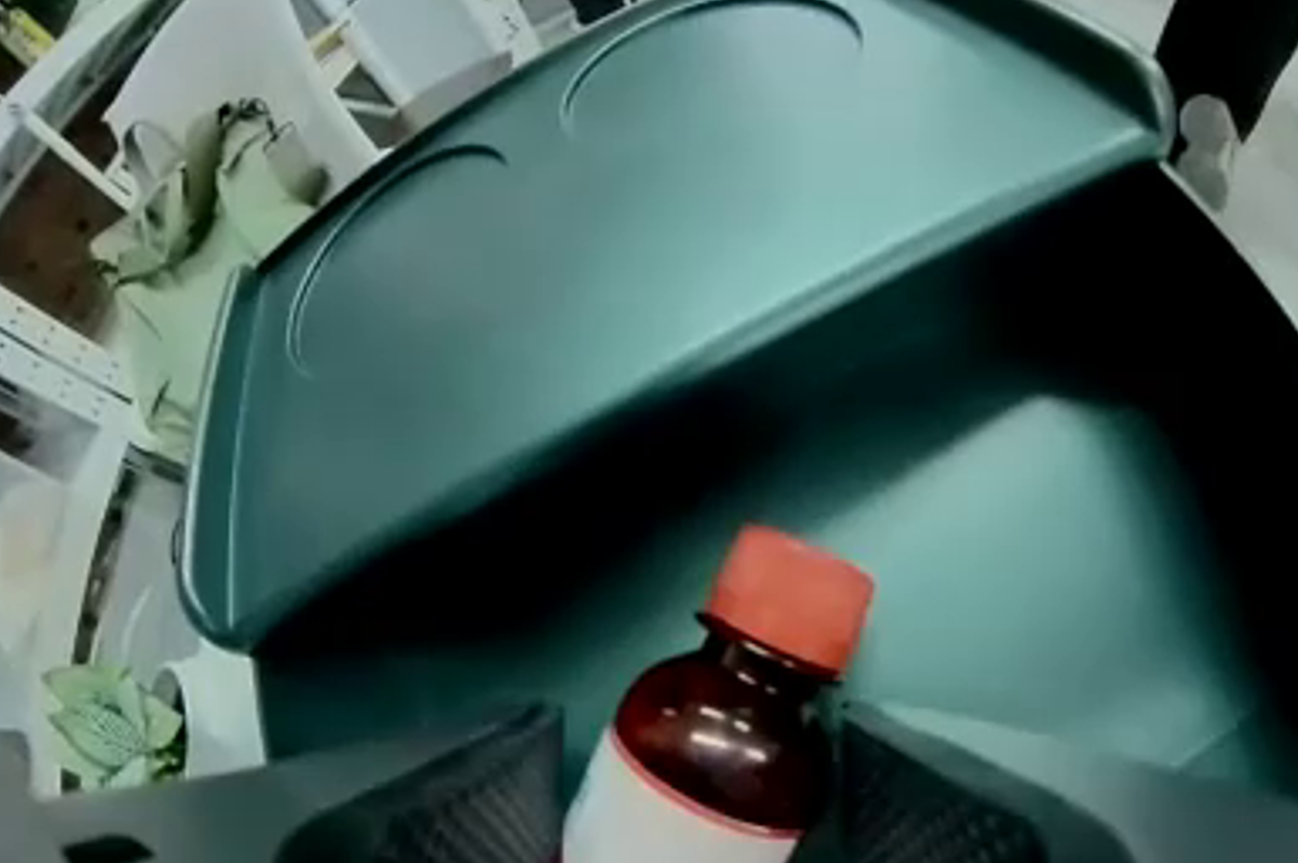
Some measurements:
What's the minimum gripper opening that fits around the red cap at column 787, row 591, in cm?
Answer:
2.4
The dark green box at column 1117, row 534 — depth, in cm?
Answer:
10.3
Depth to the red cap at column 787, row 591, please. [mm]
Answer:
73
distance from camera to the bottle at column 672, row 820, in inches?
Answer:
2.9
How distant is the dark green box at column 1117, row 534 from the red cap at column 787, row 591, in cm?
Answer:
9.4
